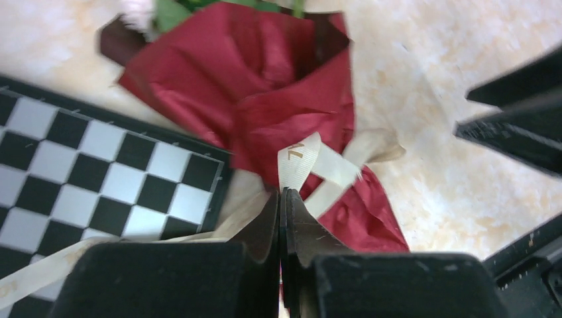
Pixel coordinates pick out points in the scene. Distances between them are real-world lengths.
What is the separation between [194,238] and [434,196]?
302mm

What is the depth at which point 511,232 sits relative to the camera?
38.6cm

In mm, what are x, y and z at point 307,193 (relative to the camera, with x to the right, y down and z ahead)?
(20, 31, 253)

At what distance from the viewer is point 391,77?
0.380 metres

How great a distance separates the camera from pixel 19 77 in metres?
0.310

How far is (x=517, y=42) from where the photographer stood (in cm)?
41.7

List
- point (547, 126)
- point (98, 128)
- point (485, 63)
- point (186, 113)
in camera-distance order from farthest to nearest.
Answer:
1. point (485, 63)
2. point (98, 128)
3. point (186, 113)
4. point (547, 126)

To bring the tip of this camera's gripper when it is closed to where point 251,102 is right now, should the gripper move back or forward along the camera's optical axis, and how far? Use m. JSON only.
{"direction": "forward", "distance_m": 0.062}

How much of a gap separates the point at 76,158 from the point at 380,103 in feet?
1.170

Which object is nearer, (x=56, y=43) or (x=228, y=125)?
(x=228, y=125)

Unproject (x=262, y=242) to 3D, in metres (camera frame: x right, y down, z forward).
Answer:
(-0.006, 0.023, 0.080)

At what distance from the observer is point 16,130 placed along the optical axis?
28.5 cm

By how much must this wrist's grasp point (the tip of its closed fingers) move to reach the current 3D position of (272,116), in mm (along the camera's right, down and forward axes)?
(-11, -52, 77)

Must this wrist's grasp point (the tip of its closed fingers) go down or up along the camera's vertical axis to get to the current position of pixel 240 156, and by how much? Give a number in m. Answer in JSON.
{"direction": "up", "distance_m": 0.021}

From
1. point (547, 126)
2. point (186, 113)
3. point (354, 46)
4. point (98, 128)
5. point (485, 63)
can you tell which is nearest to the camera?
point (547, 126)

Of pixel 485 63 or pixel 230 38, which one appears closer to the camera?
pixel 230 38

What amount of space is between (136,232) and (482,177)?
43.4 centimetres

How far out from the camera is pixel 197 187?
1.012ft

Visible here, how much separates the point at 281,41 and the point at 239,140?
10.8cm

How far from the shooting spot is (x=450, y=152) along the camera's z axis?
1.256 feet

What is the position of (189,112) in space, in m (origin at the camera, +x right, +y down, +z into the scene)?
(-0.092, -0.045, 0.272)

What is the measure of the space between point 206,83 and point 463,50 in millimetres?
365

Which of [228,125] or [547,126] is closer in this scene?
[547,126]

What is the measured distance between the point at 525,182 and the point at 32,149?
0.604 m

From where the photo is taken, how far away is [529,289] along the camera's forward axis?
1.239 ft

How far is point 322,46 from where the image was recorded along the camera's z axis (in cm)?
28.5

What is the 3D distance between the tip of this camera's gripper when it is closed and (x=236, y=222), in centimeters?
17.8
